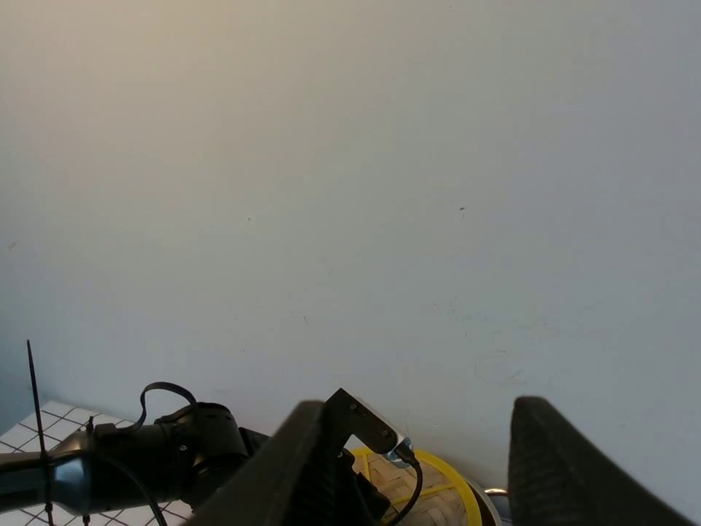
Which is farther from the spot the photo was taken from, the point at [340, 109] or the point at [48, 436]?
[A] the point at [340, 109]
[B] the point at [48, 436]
B
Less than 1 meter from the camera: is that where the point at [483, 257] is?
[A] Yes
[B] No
A
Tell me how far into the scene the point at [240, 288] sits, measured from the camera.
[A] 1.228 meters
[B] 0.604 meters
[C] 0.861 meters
C
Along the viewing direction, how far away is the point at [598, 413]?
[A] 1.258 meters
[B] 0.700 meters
B
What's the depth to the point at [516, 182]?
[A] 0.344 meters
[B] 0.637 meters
B
